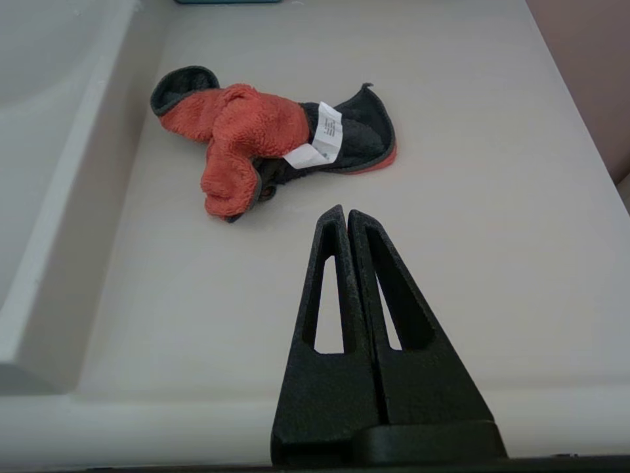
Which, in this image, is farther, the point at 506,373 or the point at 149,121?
the point at 149,121

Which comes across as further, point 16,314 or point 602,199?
point 602,199

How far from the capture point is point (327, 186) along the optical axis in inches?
12.67

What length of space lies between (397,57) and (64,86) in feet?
1.039

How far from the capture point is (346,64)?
0.377 meters

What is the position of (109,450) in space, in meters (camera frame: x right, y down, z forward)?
(-0.117, 0.122, 0.239)

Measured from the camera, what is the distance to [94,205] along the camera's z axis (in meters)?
0.283

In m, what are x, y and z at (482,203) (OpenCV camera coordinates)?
(0.125, -0.024, 0.311)

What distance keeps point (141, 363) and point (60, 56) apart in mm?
306

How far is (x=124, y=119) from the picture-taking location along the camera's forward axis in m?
0.325

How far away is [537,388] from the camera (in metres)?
0.246

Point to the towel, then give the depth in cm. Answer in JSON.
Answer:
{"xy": [266, 134], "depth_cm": 28.0}

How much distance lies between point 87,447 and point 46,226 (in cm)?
12.9

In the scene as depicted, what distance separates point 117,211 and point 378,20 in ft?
0.966

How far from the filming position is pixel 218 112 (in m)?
0.284

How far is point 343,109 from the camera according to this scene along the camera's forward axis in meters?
0.334

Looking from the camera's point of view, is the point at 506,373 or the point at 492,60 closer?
the point at 506,373

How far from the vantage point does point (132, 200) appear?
321 mm
